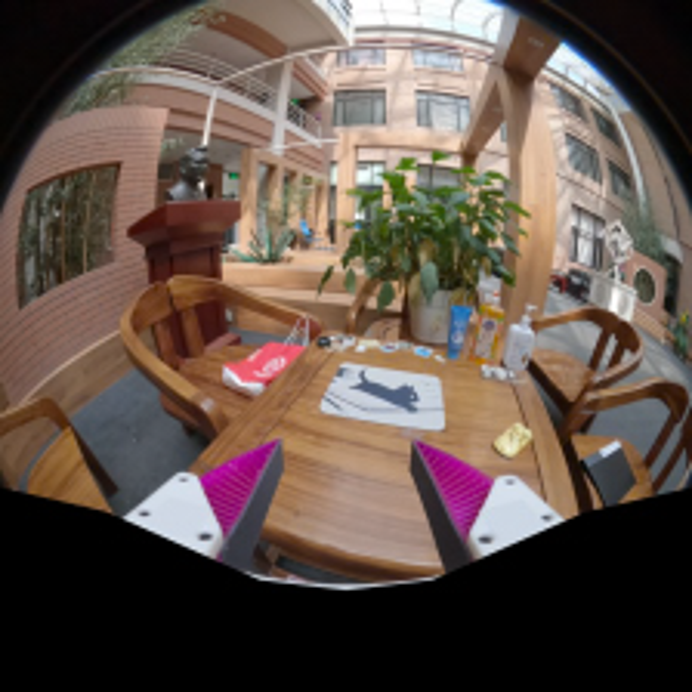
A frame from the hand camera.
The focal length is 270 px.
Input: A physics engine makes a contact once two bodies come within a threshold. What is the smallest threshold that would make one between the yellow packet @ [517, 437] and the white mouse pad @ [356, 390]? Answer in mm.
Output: about 113 mm
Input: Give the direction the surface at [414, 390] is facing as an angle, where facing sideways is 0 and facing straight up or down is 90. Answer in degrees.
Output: about 88°
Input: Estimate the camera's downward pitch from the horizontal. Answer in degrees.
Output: about 27°
